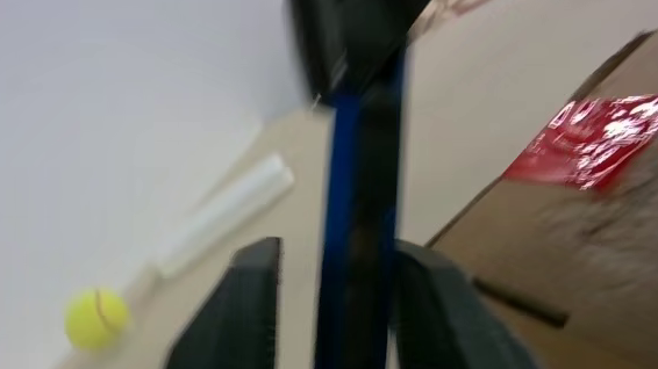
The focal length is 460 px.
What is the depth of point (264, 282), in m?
0.08
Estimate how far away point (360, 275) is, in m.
0.09
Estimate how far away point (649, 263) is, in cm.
11.8
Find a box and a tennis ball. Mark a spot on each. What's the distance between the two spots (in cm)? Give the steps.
Box: at (591, 254), depth ≈ 13.1 cm
Tennis ball: at (98, 316), depth ≈ 47.4 cm
Gap across the image ≈ 30.9 cm
Depth gap = 47.4 - 13.1 = 34.3 cm
Total distance = √(gap across the image² + depth gap²) = √(30.9² + 34.3²) = 46.2 cm
